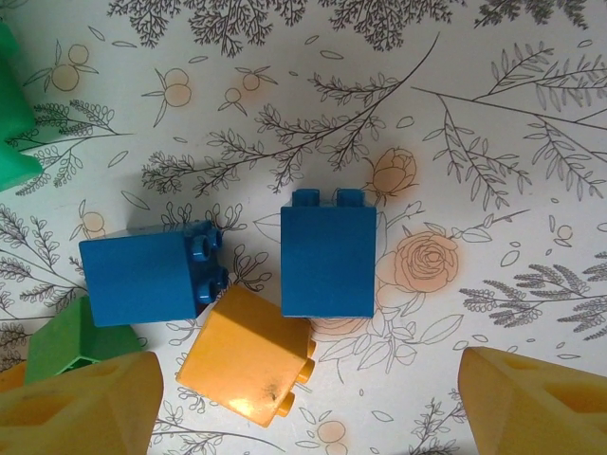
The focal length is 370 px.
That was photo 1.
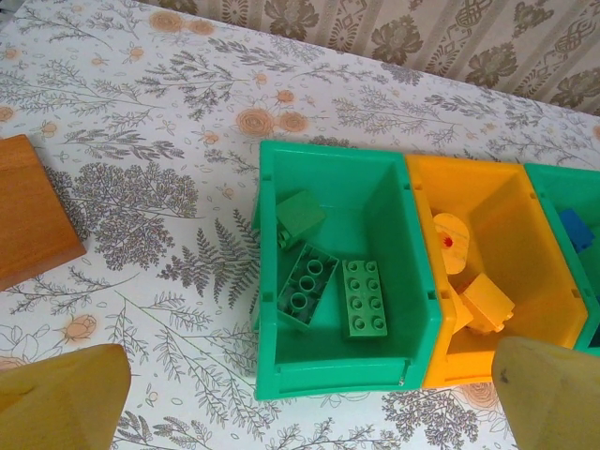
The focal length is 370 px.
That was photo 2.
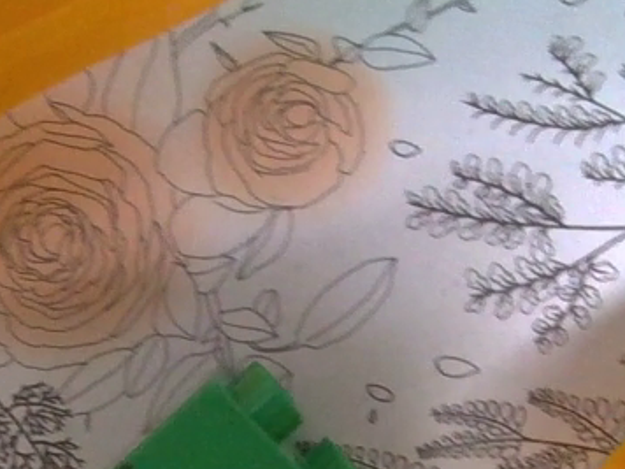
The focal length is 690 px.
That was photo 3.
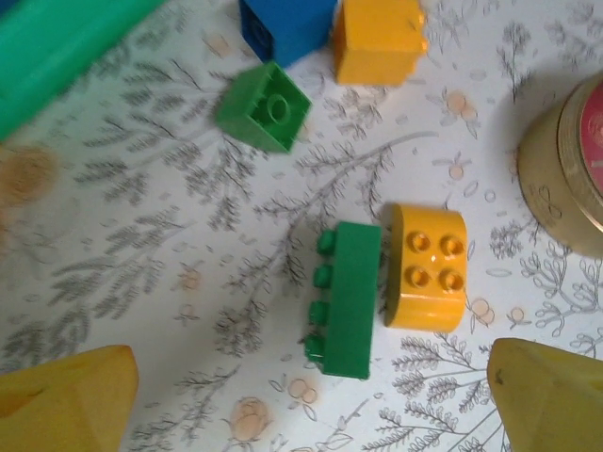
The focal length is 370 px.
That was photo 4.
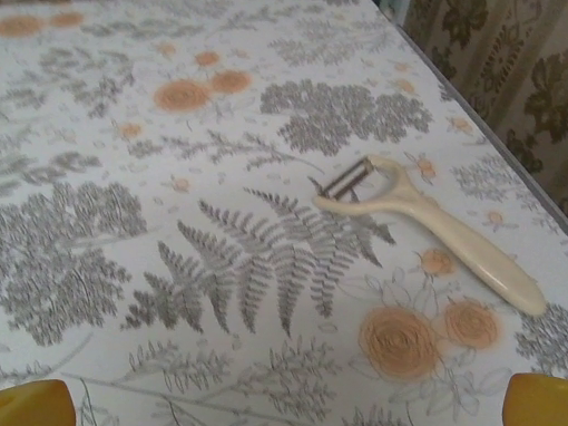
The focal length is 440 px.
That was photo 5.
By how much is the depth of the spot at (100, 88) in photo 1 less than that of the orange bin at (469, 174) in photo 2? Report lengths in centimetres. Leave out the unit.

17.6

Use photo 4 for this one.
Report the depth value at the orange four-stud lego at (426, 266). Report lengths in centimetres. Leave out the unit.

16.9

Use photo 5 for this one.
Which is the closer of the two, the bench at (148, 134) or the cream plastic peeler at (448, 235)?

cream plastic peeler

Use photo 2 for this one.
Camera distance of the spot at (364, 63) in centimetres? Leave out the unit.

48.0

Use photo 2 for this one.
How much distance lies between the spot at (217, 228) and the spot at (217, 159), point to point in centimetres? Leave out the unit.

7.6

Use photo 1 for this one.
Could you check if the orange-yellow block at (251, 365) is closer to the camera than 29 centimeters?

yes

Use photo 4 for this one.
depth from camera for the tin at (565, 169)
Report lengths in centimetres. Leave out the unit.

17.4

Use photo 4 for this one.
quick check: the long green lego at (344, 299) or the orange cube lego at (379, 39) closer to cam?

long green lego

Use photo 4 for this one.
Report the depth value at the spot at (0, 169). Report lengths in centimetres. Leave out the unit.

18.0

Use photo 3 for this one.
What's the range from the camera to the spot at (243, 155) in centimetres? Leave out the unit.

11.5

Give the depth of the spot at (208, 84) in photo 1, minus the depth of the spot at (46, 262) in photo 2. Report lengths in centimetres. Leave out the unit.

-12.2

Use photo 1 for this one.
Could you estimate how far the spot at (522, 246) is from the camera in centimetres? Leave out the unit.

15.1

